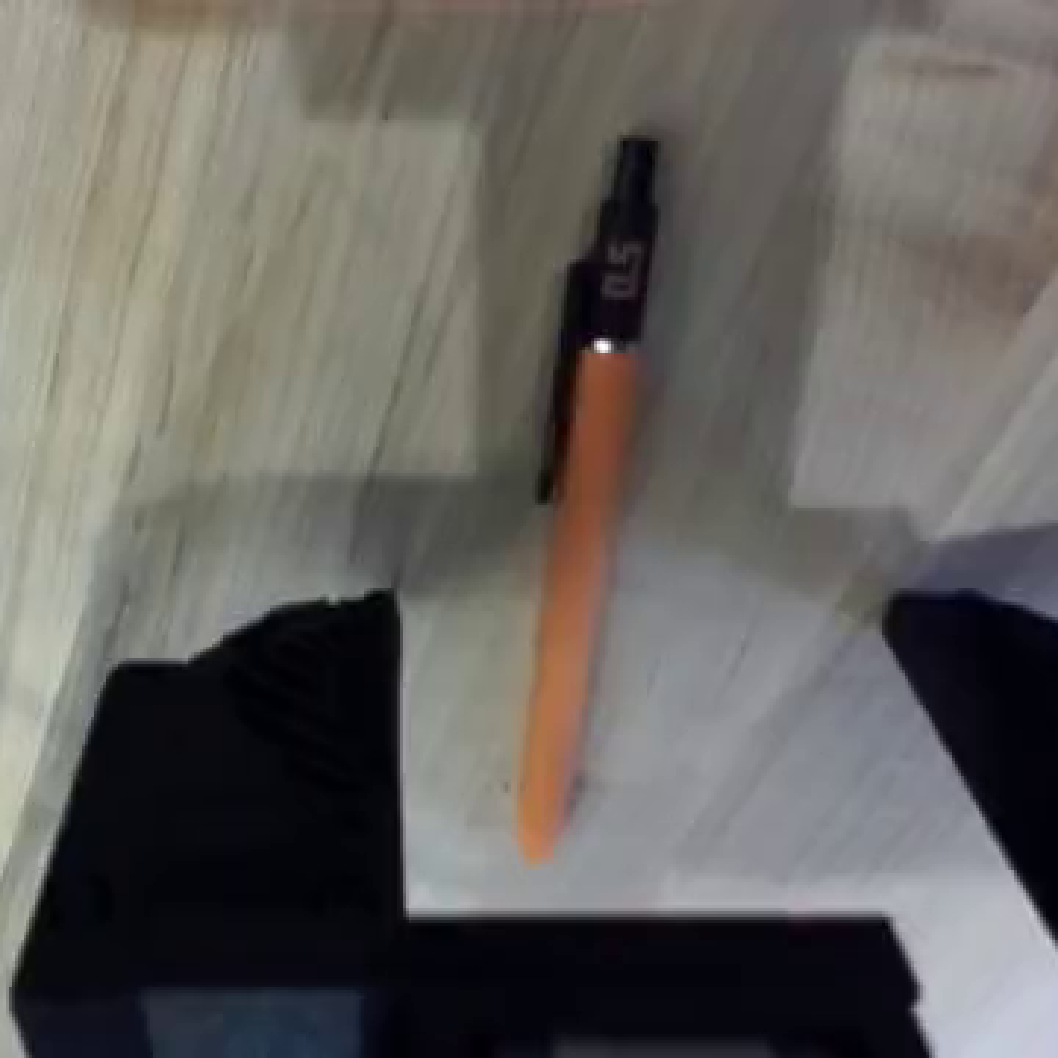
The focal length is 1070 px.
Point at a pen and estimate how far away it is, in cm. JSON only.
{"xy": [603, 304], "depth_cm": 17.8}
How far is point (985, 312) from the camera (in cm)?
18.4
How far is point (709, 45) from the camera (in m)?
0.169
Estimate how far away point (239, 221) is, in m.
0.183
